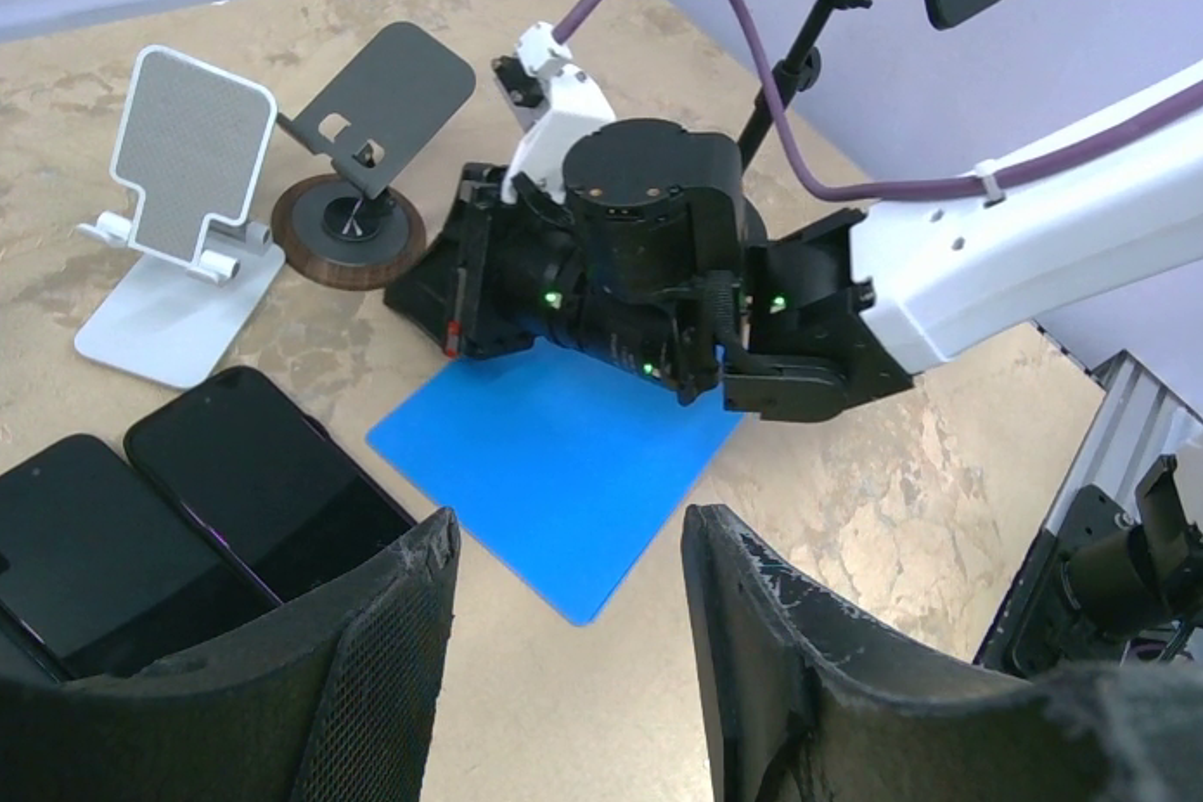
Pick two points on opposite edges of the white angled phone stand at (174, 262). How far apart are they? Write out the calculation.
Actual size: about 15.9 cm
Edges: (135, 373), (240, 76)
Size in the image = sqrt((240 - 135)^2 + (373 - 76)^2) = 315 px
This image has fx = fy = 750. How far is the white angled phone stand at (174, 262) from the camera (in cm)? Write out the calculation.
Distance from the camera = focal length * actual size / size in the image = 750 * 15.9 / 315 = 37.9 cm
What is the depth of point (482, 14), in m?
0.646
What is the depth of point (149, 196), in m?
0.356
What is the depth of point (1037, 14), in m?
0.617
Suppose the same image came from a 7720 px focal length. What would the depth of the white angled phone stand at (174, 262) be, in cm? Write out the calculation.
Distance from the camera = focal length * actual size / size in the image = 7720 * 15.9 / 315 = 389.7 cm
